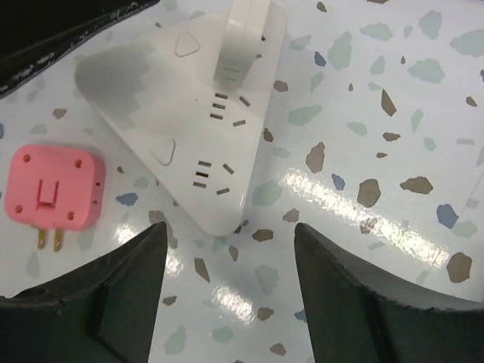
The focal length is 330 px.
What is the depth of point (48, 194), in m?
0.23
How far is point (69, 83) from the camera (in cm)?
24.9
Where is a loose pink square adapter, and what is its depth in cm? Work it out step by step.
Position in the image: (50, 189)
Endpoints: (6, 189), (101, 205)
Size in pixels = sqrt((101 - 6)^2 + (205 - 189)^2) = 96 px
Physical size: about 6.6 cm
Depth = focal length * physical size / size in pixels = 330 * 6.6 / 96 = 22.7 cm
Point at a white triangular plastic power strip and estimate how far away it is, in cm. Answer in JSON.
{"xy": [200, 178], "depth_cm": 19.4}
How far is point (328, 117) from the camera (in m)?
0.22
